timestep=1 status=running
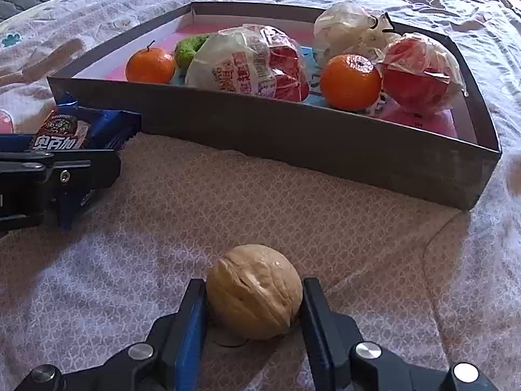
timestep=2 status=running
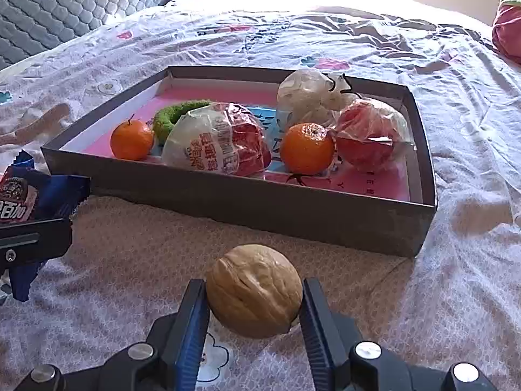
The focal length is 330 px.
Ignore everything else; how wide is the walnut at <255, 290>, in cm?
roughly 3.1 centimeters

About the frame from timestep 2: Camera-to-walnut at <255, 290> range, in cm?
roughly 10.0 centimeters

